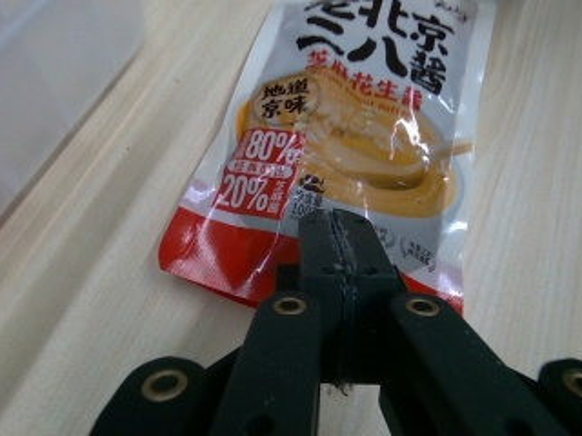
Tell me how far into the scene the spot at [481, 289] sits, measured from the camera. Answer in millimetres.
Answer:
134
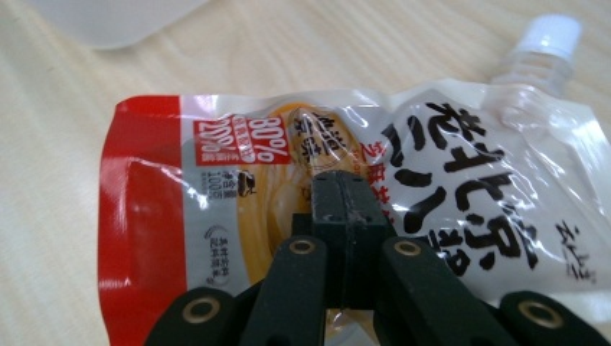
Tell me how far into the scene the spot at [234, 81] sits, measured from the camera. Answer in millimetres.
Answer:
132
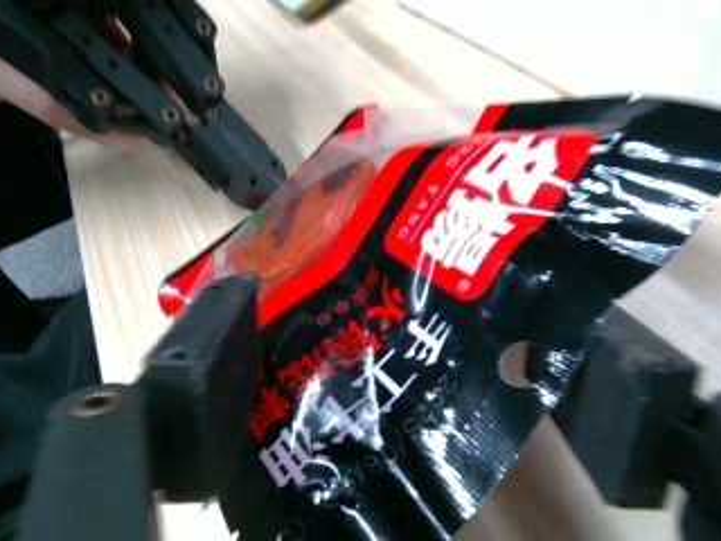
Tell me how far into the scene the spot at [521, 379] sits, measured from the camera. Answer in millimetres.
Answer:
81
